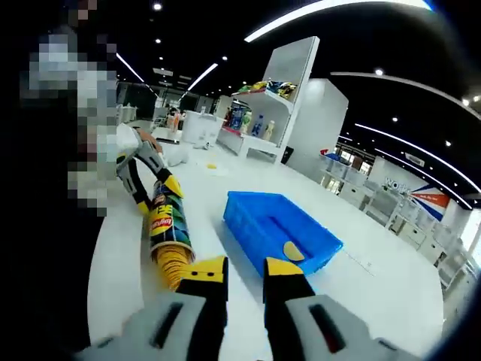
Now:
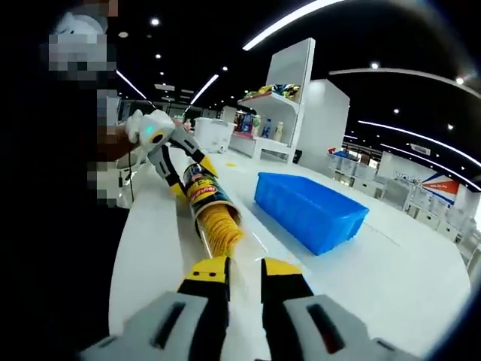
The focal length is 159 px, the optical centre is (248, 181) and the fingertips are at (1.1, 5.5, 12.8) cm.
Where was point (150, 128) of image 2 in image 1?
[114, 149]
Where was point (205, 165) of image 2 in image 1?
[169, 185]
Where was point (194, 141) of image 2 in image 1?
[159, 159]
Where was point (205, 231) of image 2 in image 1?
[158, 267]
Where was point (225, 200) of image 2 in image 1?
[177, 240]
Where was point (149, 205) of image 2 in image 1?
[118, 221]
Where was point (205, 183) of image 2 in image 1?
[164, 212]
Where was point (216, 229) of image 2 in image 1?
[165, 270]
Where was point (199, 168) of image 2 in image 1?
[163, 188]
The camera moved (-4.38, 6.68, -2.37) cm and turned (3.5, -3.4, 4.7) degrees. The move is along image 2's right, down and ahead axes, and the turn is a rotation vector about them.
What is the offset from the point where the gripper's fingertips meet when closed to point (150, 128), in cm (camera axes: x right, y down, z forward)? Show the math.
In image 1: (114, 149)
Lens distortion: too large to triangulate
Estimated depth ≈ 22.0 cm
Right of the camera ≈ -16.5 cm
Down from the camera ≈ -8.9 cm
Offset = (right, down, depth) - fingertips = (-16.5, -8.9, 22.0) - (1.1, 5.5, 12.8) = (-17.6, -14.4, 9.2) cm
Is that point where the fingertips would close? no
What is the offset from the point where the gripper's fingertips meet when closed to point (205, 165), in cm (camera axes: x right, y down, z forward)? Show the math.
In image 1: (169, 185)
Lens distortion: small
Without the rotation = (169, 185) rotated by (-3.5, 3.4, -4.7) degrees = (181, 200)
Parallax in y = 200 - 165 = 35 px
Pixels from centre = 200 - 181 = 19 px
Depth = (focal length · move down - pixels from centre · move ahead) / parallax = (159 · 6.68 - 19 · (-2.37)) / 35 = (1062.12 - (-45.03)) / 35 = 1107.15 / 35 = 31.6 cm
Right of the camera ≈ -8.9 cm
Down from the camera ≈ -3.4 cm
Offset = (right, down, depth) - fingertips = (-8.9, -3.4, 31.6) - (1.1, 5.5, 12.8) = (-10.0, -8.9, 18.8) cm
Is that point where the fingertips would close? no
